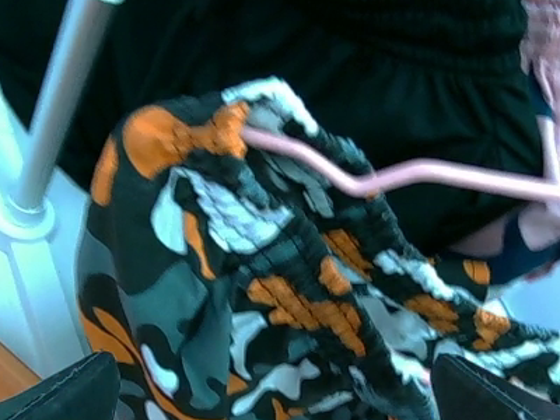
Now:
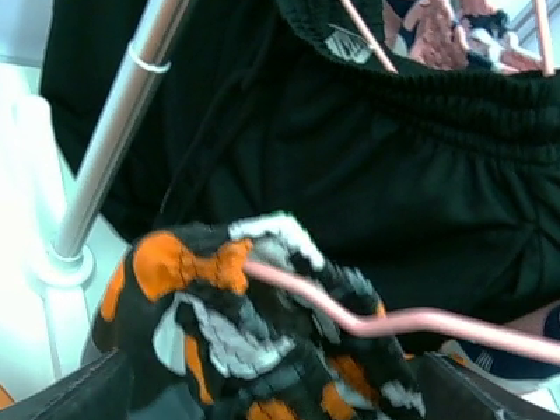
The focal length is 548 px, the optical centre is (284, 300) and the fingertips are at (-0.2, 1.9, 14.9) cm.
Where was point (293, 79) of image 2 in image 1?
[246, 7]
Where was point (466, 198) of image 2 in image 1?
[427, 114]
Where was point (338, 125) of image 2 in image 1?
[295, 51]
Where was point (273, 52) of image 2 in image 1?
out of view
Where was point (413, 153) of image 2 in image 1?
[373, 73]
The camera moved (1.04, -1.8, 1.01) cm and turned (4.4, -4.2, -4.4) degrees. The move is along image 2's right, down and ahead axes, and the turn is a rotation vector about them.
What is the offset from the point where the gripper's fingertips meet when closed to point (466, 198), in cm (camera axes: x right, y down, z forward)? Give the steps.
In image 1: (427, 114)
Lens distortion: small
With the camera's turn undone = (427, 114) rotated by (-4.4, 4.2, 4.4) degrees = (479, 169)
Shift in y = 169 - 198 = -29 px
Pixels from centre = 169 - 300 = -131 px
Depth = (focal length · move down - pixels from centre · move ahead) / shift = (548 · (-1.8) - (-131) · 1.01) / (-29) = (-986.4 - (-132.31)) / (-29) = -854.09 / (-29) = 29.5 cm
Right of the camera = (x - centre x) · depth / focal length = (466 - 284) · 29.5 / 548 = 9.8 cm
Down from the camera = (y - centre y) · depth / focal length = (198 - 300) · 29.5 / 548 = -5.5 cm
From the fingertips = (right, down, depth) - fingertips = (9.8, -5.5, 29.5) - (-0.2, 1.9, 14.9) = (10.0, -7.4, 14.6) cm
Between the fingers? no
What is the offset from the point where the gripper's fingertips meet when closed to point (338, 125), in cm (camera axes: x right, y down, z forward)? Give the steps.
In image 1: (295, 51)
Lens distortion: small
With the camera's turn undone = (295, 51) rotated by (-4.4, 4.2, 4.4) degrees = (351, 102)
Shift in y = 102 - 125 = -23 px
Pixels from centre = 102 - 300 = -198 px
Depth = (focal length · move down - pixels from centre · move ahead) / shift = (548 · (-1.8) - (-198) · 1.01) / (-23) = (-986.4 - (-199.98)) / (-23) = -786.42 / (-23) = 34.2 cm
Right of the camera = (x - centre x) · depth / focal length = (338 - 284) · 34.2 / 548 = 3.4 cm
Down from the camera = (y - centre y) · depth / focal length = (125 - 300) · 34.2 / 548 = -10.9 cm
From the fingertips = (right, down, depth) - fingertips = (3.4, -10.9, 34.2) - (-0.2, 1.9, 14.9) = (3.6, -12.8, 19.3) cm
Between the fingers? no
